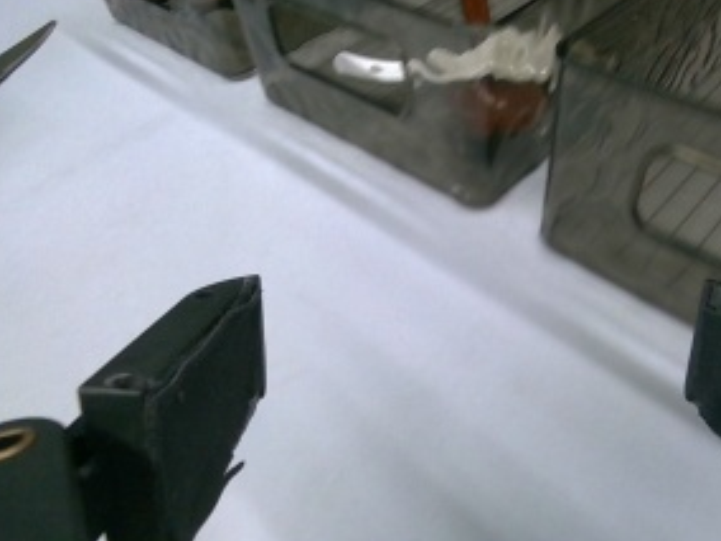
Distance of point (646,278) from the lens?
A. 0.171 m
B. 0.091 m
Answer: A. 0.171 m
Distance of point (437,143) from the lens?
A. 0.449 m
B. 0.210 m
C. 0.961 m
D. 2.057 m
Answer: B. 0.210 m
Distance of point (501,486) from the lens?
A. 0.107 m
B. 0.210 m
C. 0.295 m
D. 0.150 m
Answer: D. 0.150 m
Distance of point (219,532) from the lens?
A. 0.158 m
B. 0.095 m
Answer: A. 0.158 m
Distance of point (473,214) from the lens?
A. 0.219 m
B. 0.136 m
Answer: A. 0.219 m
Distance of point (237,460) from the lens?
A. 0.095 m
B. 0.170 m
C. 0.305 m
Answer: B. 0.170 m
